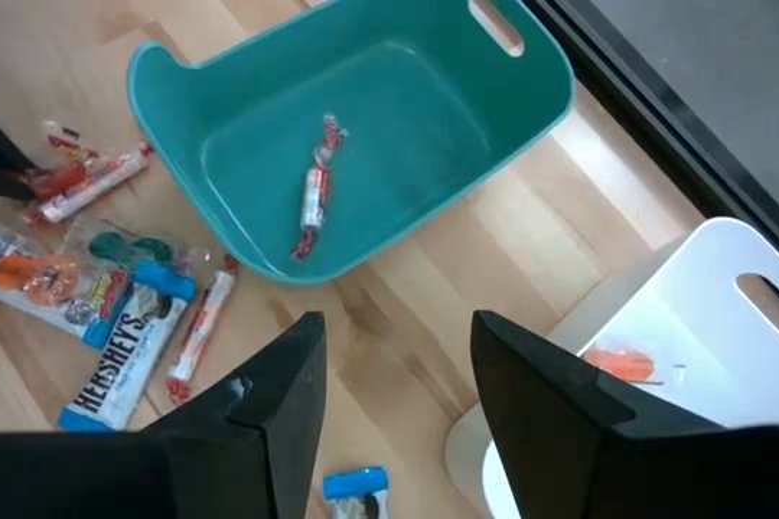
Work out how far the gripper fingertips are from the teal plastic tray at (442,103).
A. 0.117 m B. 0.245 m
B

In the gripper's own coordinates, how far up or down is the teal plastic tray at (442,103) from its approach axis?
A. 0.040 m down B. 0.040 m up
B

